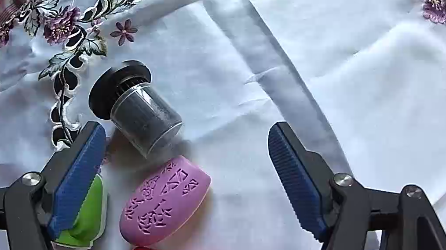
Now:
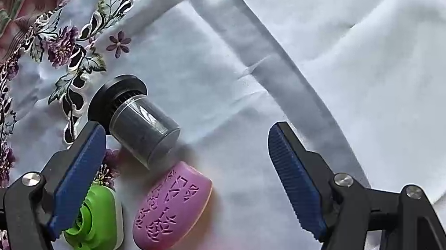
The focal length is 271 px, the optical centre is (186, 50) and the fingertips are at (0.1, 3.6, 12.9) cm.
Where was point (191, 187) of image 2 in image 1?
[191, 181]
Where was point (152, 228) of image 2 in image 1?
[145, 220]
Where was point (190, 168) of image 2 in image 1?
[190, 163]
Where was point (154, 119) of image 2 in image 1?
[159, 109]
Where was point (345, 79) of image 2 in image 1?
[347, 98]
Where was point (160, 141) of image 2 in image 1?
[164, 132]
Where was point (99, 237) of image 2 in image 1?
[81, 225]
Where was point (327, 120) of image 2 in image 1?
[328, 134]
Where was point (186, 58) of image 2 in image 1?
[193, 57]
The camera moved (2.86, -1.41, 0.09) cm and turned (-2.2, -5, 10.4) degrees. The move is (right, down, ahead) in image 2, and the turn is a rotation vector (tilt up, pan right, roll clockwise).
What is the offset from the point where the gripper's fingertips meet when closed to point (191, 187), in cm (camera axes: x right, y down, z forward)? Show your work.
Same point in image 1: (191, 181)
Lens distortion: noticeable, but triangulation still works here
Corrected for the turn = (191, 181) rotated by (2.2, 5, -10.4) degrees = (237, 164)
Shift in x = 237 - 191 = 46 px
Pixels from centre = 237 - 186 = 51 px
Depth = (focal length × move right - pixels from centre × move ahead) / shift = (271 × 2.86 - 51 × 0.09) / 46 = (775.06 - 4.59) / 46 = 770.47 / 46 = 16.7 cm
Right of the camera ≈ 0.4 cm
Down from the camera ≈ 9.3 cm
Offset = (right, down, depth) - fingertips = (0.4, 9.3, 16.7) - (0.1, 3.6, 12.9) = (0.3, 5.7, 3.8) cm
Would the fingertips close on that exact spot? no
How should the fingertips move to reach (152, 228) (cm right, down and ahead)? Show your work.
Same point in image 1: (145, 220)
Lens distortion: too large to triangulate
Depth ≈ 15.0 cm
Right of the camera ≈ -2.2 cm
Down from the camera ≈ 11.8 cm
Offset = (right, down, depth) - fingertips = (-2.2, 11.8, 15.0) - (0.1, 3.6, 12.9) = (-2.3, 8.2, 2.1) cm
Would the fingertips close on that exact spot? no
